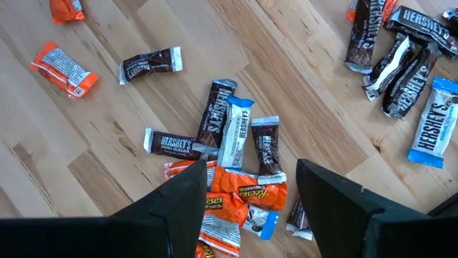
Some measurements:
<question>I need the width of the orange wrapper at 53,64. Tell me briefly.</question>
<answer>3.6 cm, roughly.</answer>
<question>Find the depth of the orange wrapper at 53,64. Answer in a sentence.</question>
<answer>The orange wrapper at 53,64 sits about 27.6 cm away.</answer>
